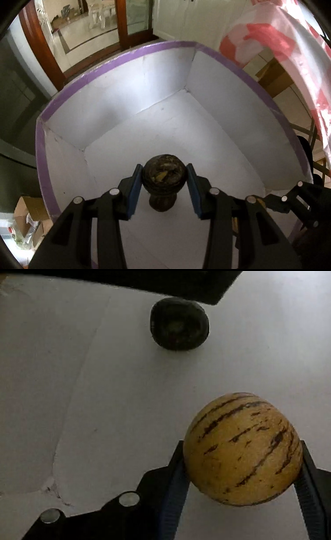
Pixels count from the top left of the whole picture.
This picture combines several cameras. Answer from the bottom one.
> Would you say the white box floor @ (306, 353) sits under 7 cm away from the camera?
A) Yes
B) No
B)
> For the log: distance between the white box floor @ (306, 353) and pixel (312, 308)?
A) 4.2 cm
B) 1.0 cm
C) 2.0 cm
A)
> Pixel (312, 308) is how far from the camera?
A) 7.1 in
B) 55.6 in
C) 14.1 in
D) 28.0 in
A)
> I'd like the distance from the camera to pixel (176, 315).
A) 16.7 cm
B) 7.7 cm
A)
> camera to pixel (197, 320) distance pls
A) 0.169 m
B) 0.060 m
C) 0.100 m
A)
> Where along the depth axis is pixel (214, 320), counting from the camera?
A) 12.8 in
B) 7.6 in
B)
